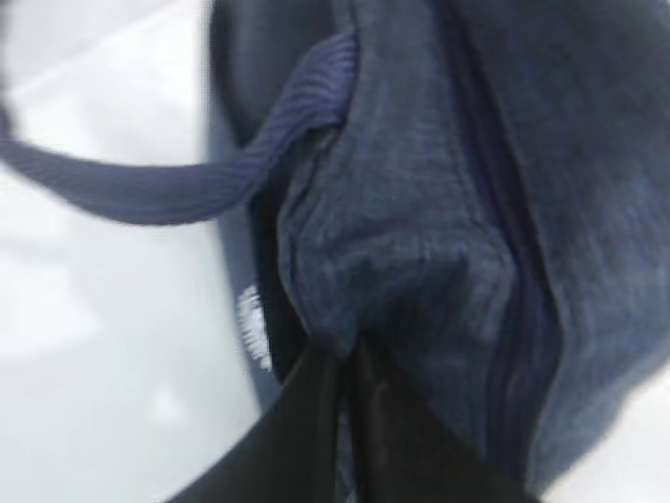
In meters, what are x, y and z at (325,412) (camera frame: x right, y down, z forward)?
(-0.002, 0.029, 0.084)

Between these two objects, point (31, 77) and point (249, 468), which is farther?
point (31, 77)

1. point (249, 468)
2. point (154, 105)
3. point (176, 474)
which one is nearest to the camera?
point (249, 468)

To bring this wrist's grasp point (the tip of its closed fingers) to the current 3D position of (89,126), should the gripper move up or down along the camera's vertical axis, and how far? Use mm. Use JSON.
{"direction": "up", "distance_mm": 103}

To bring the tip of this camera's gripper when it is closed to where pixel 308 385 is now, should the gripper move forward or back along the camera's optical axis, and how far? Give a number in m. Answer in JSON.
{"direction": "back", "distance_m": 0.028}

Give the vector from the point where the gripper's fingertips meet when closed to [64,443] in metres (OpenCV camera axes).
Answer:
(-0.119, 0.054, 0.103)

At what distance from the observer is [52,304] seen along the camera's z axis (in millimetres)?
257

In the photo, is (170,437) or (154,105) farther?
(154,105)

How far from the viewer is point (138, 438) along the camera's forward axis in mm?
224

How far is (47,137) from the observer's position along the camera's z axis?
0.315 metres

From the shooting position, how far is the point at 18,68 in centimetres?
34.3

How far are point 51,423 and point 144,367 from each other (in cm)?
4.3

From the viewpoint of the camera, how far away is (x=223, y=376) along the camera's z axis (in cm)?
23.9

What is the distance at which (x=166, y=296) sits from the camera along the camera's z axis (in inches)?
10.28

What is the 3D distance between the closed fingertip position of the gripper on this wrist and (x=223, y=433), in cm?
12.8

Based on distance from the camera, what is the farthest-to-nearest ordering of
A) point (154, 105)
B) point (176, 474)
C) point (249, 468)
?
point (154, 105) → point (176, 474) → point (249, 468)

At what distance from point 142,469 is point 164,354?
0.050 meters

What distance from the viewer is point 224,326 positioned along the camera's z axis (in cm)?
25.2

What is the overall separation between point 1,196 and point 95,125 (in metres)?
0.068

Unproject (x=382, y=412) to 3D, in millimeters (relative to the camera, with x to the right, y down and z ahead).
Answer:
(8, 28, 83)

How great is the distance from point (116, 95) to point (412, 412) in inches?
12.52

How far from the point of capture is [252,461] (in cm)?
7.0

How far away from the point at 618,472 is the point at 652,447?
0.79 inches

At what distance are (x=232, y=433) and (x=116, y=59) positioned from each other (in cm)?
25.7

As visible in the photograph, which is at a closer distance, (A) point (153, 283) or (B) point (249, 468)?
(B) point (249, 468)

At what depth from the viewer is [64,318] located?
25.3 centimetres

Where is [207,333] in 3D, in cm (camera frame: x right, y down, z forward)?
(-6.2, 4.8, 25.0)
